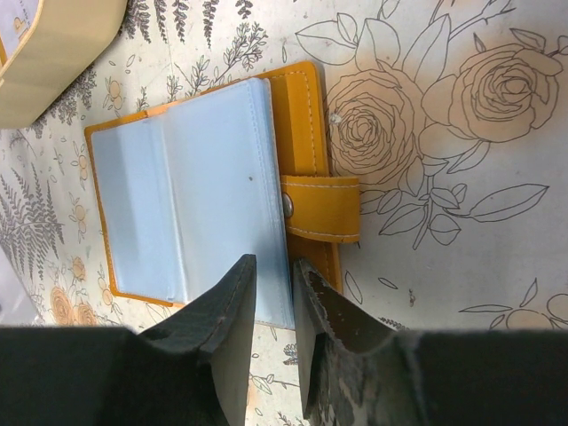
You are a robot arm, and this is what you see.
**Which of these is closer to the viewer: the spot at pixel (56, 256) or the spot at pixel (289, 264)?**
The spot at pixel (289, 264).

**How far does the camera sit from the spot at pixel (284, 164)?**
Depth: 5.6 inches.

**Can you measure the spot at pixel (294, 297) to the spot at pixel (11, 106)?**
Just about 8.5 inches.

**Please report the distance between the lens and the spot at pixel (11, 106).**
Depth: 9.1 inches.

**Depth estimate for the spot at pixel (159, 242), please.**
7.7 inches.

